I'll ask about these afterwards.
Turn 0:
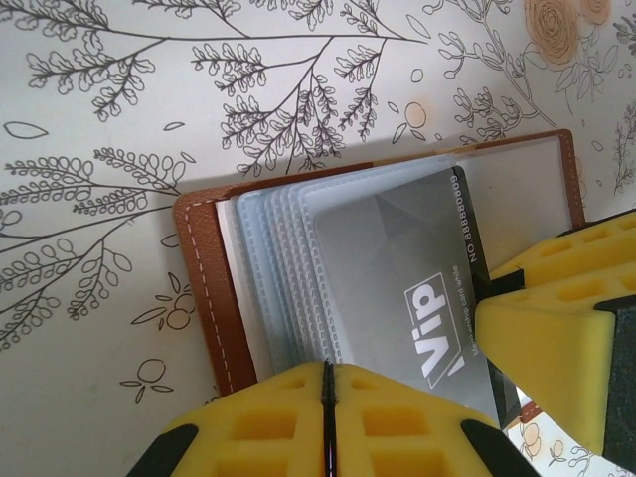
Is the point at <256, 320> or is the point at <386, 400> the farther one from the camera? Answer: I'd go with the point at <256, 320>.
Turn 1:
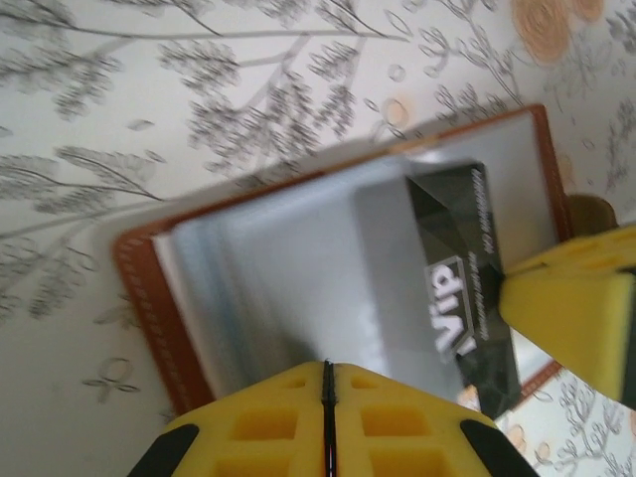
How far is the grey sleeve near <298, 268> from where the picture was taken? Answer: Maybe 3.7 inches.
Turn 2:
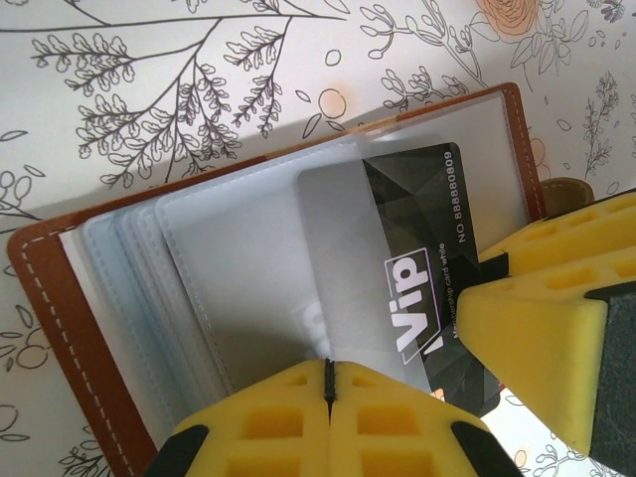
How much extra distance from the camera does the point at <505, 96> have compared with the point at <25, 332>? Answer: 2.4 inches farther.
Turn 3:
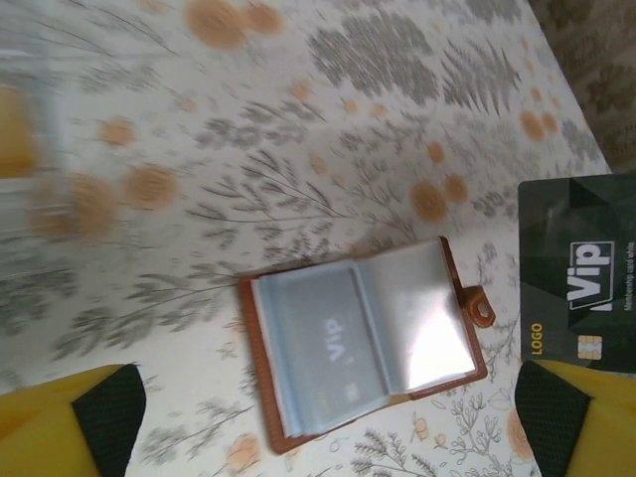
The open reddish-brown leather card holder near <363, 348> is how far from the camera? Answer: 9.8 inches or so.
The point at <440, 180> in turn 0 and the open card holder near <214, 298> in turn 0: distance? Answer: The distance is about 2.8 inches.
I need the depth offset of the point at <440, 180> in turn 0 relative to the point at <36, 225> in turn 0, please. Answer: Just about 1.3 inches.
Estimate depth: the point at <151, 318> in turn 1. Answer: 3.6 inches or so.
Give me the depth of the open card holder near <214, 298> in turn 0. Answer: Around 3.5 inches.
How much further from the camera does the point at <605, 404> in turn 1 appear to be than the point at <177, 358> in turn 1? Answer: 3.5 inches.
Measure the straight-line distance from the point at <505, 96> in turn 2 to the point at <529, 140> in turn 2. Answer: Straight line: 0.7 inches.
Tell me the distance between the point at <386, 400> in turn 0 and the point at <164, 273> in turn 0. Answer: My estimate is 2.2 inches.
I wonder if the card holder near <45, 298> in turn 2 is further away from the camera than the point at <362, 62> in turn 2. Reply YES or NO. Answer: NO.
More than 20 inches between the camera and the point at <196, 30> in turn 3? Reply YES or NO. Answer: NO.
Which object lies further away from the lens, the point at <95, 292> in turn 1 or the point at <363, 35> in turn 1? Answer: The point at <363, 35> in turn 1 sits farther back.
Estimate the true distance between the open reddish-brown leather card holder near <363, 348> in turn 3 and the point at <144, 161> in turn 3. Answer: Close to 7.0 inches.
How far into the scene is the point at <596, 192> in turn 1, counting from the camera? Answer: Approximately 7.2 inches.
